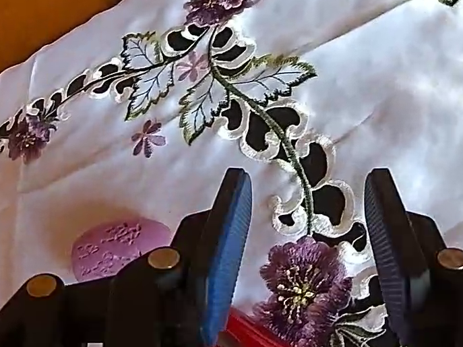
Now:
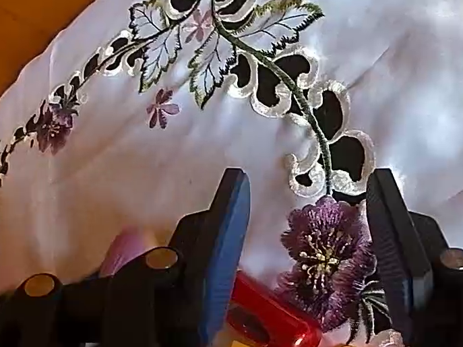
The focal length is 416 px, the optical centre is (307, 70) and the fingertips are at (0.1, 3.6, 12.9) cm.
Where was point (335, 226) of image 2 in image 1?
[314, 263]
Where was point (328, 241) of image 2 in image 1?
[305, 276]
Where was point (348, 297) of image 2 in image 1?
[322, 327]
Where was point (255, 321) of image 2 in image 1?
[233, 343]
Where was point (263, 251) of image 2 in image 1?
[242, 281]
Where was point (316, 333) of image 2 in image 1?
out of view
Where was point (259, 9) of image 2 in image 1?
[255, 61]
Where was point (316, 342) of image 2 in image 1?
out of view
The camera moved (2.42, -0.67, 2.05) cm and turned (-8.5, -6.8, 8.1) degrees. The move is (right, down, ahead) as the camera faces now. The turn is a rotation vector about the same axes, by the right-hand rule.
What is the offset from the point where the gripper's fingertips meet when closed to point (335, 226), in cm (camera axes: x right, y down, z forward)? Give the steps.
Same point in image 1: (314, 263)
Lens distortion: large, but it mostly cancels out here
With the camera's turn undone = (314, 263) rotated by (8.5, 6.8, -8.1) degrees = (384, 188)
Disparity in x = 384 - 335 = 49 px
Pixels from centre = 384 - 307 = 77 px
Depth = (focal length * move right - pixels from centre * move ahead) / disparity = (416 * 2.42 - 77 * 2.05) / 49 = (1006.72 - 157.85) / 49 = 848.87 / 49 = 17.3 cm
Right of the camera: about 1.3 cm
Down from the camera: about 6.9 cm
From the fingertips = (right, down, depth) - fingertips = (1.3, 6.9, 17.3) - (0.1, 3.6, 12.9) = (1.2, 3.3, 4.4) cm
Is that point where the fingertips would close? no
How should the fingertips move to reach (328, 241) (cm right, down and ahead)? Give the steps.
Same point in image 1: (305, 276)
Lens distortion: large, but it mostly cancels out here
With the camera's turn undone = (305, 276) rotated by (8.5, 6.8, -8.1) degrees = (377, 201)
Disparity in x = 377 - 328 = 49 px
Pixels from centre = 377 - 307 = 70 px
Depth = (focal length * move right - pixels from centre * move ahead) / disparity = (416 * 2.42 - 70 * 2.05) / 49 = (1006.72 - 143.5) / 49 = 863.22 / 49 = 17.6 cm
Right of the camera: about 1.0 cm
Down from the camera: about 7.8 cm
From the fingertips = (right, down, depth) - fingertips = (1.0, 7.8, 17.6) - (0.1, 3.6, 12.9) = (0.9, 4.2, 4.7) cm
Is that point where the fingertips would close? no
